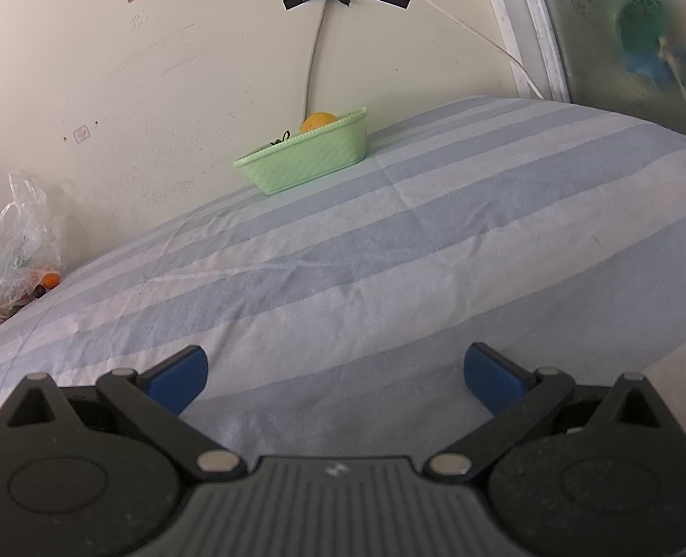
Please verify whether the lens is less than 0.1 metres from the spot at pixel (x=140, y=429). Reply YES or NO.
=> YES
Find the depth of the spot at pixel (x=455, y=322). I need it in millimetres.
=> 166 millimetres
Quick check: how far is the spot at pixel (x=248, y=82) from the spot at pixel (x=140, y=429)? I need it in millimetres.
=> 605 millimetres
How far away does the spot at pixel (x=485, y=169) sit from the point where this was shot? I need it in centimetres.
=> 27.9 centimetres
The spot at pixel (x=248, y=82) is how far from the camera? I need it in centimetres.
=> 55.2 centimetres
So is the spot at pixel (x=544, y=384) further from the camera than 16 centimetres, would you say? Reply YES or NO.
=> NO
